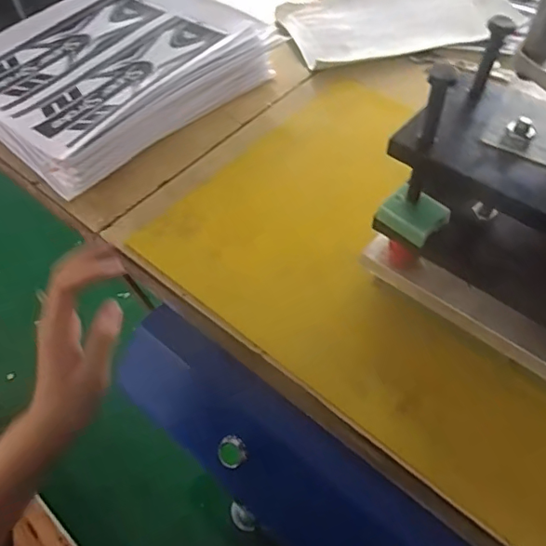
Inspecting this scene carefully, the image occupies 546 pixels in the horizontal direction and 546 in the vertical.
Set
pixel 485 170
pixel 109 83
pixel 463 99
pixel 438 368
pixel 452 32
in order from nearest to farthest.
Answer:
1. pixel 485 170
2. pixel 463 99
3. pixel 438 368
4. pixel 109 83
5. pixel 452 32

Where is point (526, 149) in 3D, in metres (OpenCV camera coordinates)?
(0.185, -0.091, 0.367)

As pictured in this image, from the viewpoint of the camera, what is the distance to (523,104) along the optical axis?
390 millimetres

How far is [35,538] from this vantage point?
1.19 m

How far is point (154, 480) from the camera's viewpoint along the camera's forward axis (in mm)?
1960

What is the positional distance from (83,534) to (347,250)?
1778 millimetres

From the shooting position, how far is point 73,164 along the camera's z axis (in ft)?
1.80

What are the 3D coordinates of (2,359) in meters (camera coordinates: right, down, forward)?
(-0.922, 0.289, 1.845)

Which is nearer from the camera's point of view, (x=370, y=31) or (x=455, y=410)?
(x=455, y=410)

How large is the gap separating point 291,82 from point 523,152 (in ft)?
1.39

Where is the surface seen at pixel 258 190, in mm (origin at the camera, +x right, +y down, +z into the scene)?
(-16, -93, 570)

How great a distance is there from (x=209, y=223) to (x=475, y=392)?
1.015 feet

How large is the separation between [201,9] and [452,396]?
2.010 ft

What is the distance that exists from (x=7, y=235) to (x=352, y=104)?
5.038 feet

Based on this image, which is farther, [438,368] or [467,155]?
[438,368]

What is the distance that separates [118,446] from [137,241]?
1690 millimetres

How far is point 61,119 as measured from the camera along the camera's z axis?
575 mm

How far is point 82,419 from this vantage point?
41.5 cm

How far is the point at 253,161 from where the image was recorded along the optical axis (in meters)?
0.59

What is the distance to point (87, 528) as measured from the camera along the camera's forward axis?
1.89 meters

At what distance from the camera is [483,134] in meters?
0.37

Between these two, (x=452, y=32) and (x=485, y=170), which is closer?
(x=485, y=170)

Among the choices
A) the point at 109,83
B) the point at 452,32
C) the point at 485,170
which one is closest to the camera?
the point at 485,170
